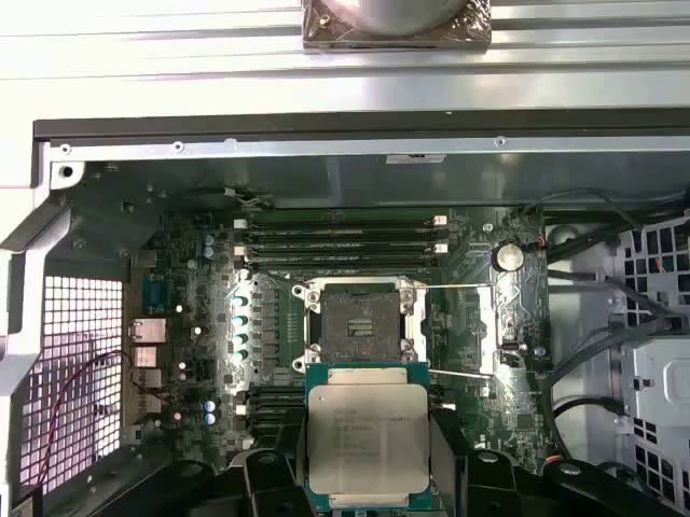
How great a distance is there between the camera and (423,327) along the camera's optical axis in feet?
1.059

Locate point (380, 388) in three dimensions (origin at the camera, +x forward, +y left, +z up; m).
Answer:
(0.155, -0.014, -0.045)

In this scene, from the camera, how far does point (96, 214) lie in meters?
0.221

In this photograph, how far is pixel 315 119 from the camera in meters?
0.182

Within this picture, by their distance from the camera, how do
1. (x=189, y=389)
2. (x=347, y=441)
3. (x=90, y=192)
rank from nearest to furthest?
1. (x=347, y=441)
2. (x=90, y=192)
3. (x=189, y=389)

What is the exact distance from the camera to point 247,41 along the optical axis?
0.364 meters

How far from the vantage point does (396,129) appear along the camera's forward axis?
18.2cm

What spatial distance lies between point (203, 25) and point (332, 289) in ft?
0.835

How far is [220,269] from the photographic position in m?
0.329

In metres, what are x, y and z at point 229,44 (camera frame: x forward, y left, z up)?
(0.364, 0.097, 0.187)

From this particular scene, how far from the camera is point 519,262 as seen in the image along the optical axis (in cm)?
32.0

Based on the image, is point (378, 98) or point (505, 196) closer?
point (505, 196)

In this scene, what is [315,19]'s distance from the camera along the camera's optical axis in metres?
0.358

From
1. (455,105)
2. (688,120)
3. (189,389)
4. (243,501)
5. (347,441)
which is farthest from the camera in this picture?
(455,105)

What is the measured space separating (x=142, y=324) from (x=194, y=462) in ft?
0.702

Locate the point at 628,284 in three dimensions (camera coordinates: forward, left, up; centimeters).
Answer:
(32.4, -21.9, -1.7)

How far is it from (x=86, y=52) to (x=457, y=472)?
42.2 cm

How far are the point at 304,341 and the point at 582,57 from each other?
1.076 feet

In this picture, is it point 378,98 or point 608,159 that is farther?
point 378,98

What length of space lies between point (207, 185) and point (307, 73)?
151 mm

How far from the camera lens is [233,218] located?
0.332 m

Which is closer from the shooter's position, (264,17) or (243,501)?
(243,501)

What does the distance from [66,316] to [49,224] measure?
0.203 ft
